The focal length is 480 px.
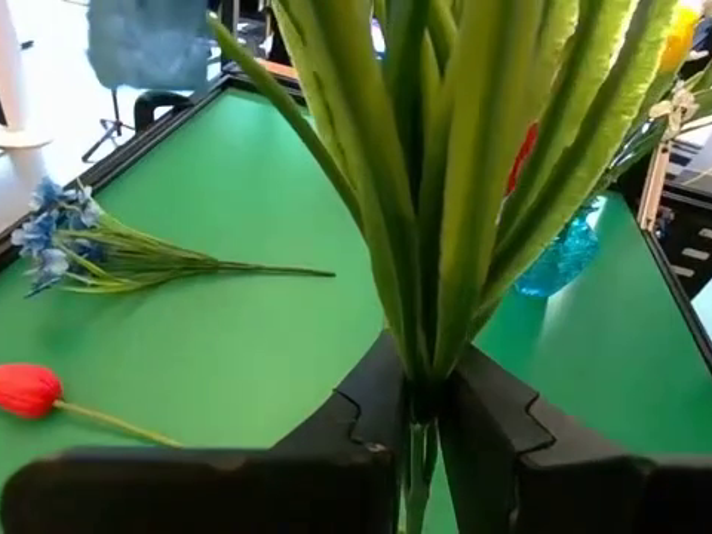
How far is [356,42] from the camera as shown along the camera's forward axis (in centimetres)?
6.8

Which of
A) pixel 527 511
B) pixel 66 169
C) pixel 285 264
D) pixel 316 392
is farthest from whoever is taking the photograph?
pixel 66 169

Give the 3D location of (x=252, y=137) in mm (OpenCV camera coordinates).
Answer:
(-157, -198, 737)

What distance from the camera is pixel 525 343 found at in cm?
51.3

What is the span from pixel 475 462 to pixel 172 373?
0.381 m

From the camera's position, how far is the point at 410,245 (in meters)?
0.080

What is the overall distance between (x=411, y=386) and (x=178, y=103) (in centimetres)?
78.2

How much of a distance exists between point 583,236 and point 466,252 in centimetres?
50.6

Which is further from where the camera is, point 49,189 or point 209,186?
point 209,186

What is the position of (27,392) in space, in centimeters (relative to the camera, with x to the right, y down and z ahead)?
(-23.3, 8.9, 34.1)

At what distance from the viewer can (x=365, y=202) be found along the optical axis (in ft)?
0.256

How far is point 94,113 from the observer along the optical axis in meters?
2.691

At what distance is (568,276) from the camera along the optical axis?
1.820 ft

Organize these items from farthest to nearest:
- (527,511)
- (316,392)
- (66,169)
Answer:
(66,169), (316,392), (527,511)

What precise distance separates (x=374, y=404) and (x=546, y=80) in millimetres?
55

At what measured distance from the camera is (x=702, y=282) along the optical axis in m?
0.908

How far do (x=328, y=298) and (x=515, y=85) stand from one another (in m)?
0.447

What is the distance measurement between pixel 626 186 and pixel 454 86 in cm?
90.7

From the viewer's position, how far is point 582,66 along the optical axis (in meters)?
0.074

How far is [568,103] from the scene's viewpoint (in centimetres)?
7.7

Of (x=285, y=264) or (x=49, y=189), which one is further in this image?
(x=285, y=264)

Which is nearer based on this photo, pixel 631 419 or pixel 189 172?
pixel 631 419

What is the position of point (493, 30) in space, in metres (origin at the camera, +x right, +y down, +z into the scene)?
(0.019, -0.032, 0.065)
